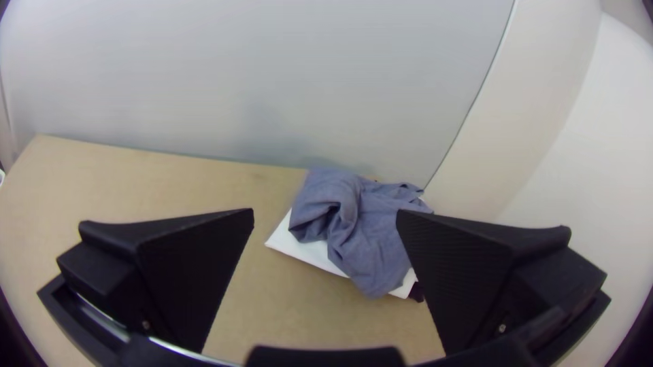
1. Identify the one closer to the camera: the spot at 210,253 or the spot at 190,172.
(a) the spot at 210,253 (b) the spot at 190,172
(a)
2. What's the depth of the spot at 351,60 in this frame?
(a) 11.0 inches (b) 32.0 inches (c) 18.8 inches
(c)
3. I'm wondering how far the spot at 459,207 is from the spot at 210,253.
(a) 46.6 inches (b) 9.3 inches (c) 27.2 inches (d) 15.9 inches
(a)
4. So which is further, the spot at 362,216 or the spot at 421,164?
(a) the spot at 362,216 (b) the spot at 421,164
(b)
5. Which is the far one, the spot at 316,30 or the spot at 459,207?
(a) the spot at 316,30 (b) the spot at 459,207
(b)
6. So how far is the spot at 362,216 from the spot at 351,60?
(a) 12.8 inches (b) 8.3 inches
(a)
